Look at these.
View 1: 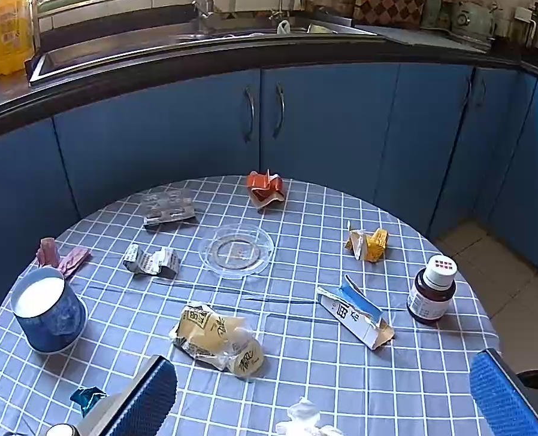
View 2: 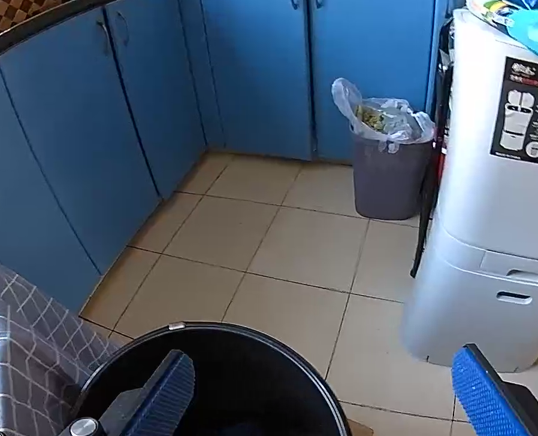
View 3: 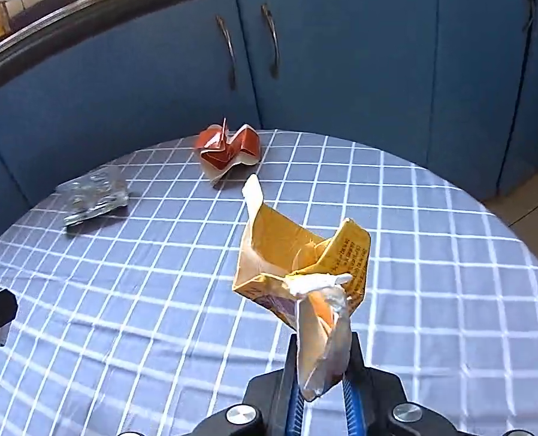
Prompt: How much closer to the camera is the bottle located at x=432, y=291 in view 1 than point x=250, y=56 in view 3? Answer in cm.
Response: 15.9 centimeters

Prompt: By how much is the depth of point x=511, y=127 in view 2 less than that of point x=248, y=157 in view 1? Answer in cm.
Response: 36.6 centimeters

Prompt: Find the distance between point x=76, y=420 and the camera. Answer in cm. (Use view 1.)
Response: roughly 26.4 centimeters

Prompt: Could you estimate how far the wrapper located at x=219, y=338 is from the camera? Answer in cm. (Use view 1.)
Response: roughly 32.1 centimeters

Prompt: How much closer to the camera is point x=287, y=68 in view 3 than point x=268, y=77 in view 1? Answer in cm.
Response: 13.1 centimeters

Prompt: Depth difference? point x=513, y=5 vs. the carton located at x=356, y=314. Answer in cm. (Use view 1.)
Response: roughly 87.2 centimeters

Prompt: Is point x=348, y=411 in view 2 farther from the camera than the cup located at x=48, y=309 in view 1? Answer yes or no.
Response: yes

